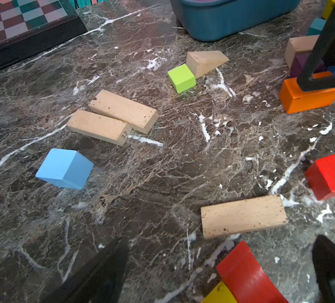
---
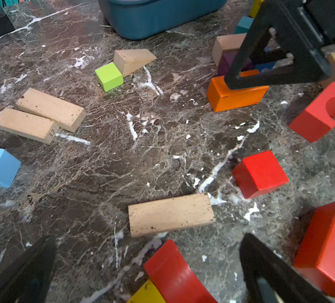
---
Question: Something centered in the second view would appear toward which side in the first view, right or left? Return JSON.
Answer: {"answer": "right"}

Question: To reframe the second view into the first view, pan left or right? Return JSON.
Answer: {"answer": "left"}

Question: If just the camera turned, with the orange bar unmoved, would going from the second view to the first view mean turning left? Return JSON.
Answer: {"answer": "yes"}

